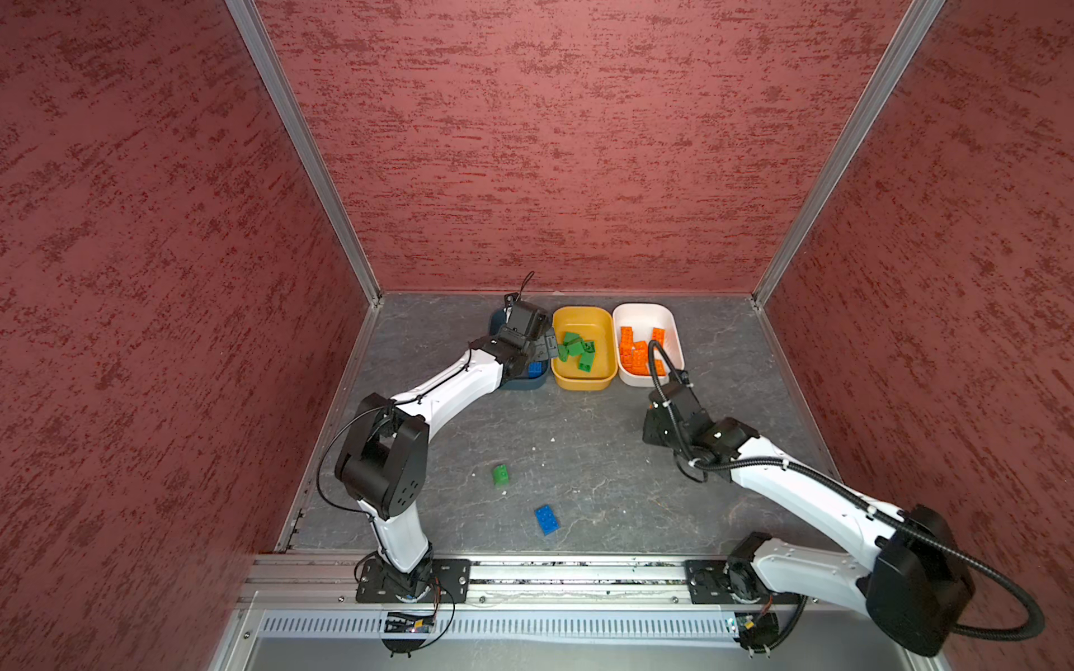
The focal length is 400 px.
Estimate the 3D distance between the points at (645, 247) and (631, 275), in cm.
10.9
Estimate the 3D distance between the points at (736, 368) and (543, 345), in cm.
56.6
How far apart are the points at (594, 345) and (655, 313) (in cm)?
19.1
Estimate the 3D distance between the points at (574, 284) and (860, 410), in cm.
77.1
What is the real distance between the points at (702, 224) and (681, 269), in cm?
16.0
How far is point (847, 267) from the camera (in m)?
0.916
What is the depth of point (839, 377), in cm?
93.8
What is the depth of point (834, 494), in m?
0.477
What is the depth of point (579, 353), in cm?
105.9
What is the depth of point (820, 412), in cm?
101.0
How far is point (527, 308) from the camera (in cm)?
70.2
